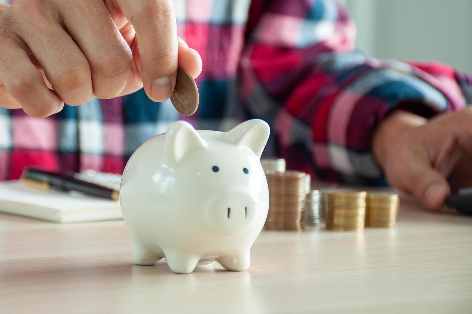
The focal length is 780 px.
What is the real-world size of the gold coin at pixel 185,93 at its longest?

Approx. 0.027 meters.

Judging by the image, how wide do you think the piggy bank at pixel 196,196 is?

Approx. 0.086 meters.

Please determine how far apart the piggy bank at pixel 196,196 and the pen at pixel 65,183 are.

Approx. 0.216 meters.

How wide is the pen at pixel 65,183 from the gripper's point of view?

Approx. 0.013 meters.

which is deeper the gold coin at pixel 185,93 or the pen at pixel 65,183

The pen.

